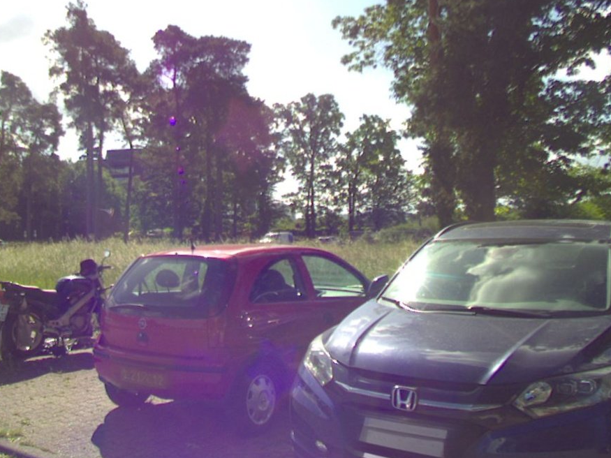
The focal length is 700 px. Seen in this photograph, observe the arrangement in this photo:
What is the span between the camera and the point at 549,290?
611cm

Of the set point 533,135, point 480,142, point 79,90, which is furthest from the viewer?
point 79,90

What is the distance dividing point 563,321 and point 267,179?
184 feet

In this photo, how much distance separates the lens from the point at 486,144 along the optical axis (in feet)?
77.6

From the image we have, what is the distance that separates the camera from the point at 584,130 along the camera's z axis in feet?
104

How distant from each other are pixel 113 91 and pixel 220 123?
958 cm

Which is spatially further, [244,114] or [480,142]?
[244,114]

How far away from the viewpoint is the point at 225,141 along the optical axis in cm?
6639

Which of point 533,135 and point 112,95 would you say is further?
point 112,95

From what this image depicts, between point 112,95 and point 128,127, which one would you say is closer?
point 112,95

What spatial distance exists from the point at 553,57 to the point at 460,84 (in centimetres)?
475

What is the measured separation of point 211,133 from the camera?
60.4 metres

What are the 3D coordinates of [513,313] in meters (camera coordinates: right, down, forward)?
(1.13, 0.46, 4.17)

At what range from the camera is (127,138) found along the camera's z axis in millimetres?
61481

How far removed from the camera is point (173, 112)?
6116 cm

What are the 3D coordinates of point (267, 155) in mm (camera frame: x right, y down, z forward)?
(-3478, -6286, 61355)

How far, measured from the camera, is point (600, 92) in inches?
1085

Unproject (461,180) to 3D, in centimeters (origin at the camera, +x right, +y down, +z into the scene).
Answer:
(482, -152, 2350)

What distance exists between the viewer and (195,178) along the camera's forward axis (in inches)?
2358

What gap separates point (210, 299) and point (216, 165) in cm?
5627

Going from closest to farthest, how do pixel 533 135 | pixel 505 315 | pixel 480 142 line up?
pixel 505 315 < pixel 480 142 < pixel 533 135

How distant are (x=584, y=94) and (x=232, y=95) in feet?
113

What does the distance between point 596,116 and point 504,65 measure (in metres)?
4.51
